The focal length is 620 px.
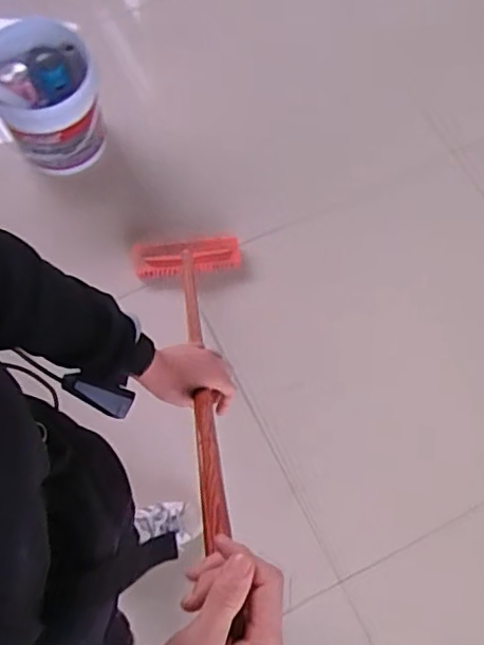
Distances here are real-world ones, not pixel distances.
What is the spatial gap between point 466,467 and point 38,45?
4.332 feet

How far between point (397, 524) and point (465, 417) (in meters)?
0.30

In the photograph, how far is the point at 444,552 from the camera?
1638mm

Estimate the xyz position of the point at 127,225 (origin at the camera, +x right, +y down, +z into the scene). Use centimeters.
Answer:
(-30.9, -26.2, 168.6)

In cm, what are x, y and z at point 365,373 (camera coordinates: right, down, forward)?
(29.0, 11.9, 145.6)

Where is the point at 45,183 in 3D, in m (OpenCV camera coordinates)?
(-0.537, -0.382, 1.719)

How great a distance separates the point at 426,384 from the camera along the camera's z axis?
1465 millimetres

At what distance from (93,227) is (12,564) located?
56.85 inches

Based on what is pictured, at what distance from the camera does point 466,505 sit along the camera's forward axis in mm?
1345

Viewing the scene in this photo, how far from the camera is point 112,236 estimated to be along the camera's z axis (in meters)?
1.69

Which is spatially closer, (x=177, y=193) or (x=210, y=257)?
(x=210, y=257)

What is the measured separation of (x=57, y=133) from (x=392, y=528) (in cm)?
111.2

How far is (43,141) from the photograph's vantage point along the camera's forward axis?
4.588ft

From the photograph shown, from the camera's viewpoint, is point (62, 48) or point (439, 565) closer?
point (62, 48)

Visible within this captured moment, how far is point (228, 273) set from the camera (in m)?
1.47

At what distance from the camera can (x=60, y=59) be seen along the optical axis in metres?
1.36

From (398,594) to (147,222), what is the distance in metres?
1.19

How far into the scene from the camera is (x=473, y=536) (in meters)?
1.65

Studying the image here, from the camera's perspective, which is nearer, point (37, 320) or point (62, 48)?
point (37, 320)

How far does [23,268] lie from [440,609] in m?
1.51

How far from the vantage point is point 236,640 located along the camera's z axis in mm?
366

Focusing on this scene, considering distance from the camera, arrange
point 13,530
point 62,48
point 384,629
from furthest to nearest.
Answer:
point 384,629 > point 62,48 > point 13,530

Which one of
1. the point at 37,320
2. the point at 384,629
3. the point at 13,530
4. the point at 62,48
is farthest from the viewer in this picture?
the point at 384,629
